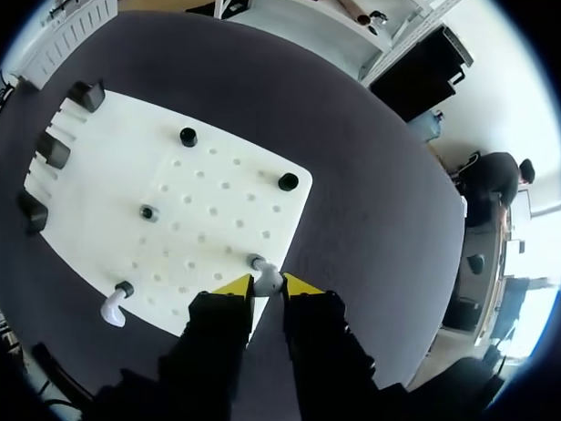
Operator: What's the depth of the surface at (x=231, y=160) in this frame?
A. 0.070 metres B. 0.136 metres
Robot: B
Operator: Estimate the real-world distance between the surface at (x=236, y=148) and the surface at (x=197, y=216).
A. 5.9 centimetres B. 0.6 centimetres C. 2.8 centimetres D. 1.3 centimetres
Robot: A
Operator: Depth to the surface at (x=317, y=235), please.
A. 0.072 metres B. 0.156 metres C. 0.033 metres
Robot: B
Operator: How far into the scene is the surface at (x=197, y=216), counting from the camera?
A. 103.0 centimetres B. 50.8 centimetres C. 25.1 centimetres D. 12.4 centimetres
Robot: D
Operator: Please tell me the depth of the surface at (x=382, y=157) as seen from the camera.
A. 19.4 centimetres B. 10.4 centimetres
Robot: A
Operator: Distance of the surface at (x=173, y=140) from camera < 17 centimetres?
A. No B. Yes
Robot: B
